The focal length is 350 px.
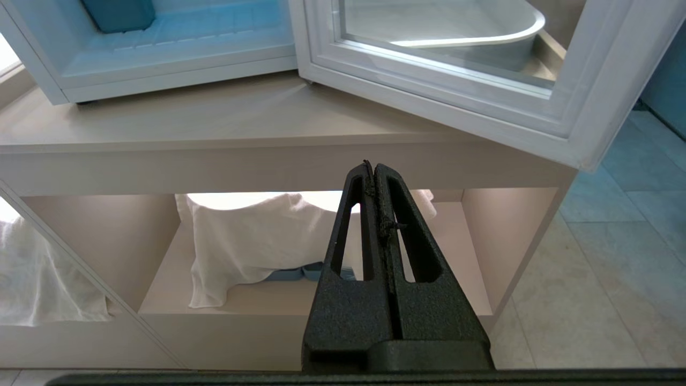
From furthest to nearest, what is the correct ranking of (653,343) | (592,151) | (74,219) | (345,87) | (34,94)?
(653,343), (74,219), (34,94), (345,87), (592,151)

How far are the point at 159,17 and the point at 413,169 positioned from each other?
512 mm

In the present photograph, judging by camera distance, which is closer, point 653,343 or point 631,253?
point 653,343

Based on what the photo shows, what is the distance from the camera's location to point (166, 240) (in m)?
0.933

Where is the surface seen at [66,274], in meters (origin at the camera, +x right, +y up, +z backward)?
(-0.634, -0.185, -0.787)

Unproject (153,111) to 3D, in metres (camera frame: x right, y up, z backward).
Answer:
(-0.267, 0.115, -0.485)

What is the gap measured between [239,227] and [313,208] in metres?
0.168

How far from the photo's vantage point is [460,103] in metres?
0.354

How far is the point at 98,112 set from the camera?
490 mm

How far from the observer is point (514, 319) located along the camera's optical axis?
3.855 feet

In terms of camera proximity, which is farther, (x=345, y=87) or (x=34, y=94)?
(x=34, y=94)

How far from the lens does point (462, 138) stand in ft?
1.392

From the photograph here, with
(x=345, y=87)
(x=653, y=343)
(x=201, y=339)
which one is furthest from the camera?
(x=653, y=343)

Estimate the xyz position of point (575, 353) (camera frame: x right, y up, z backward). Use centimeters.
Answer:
(73.7, -51.1, -109.8)

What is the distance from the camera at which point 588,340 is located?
3.693 ft

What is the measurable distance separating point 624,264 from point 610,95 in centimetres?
139.7

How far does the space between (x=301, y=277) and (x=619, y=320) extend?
111.1 centimetres

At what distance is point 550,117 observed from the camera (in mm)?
308

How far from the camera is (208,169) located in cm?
46.9

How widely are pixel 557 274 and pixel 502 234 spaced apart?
77.2 cm

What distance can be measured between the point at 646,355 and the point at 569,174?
1.049 m

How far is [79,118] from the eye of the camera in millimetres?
482

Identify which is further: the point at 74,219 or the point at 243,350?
the point at 243,350
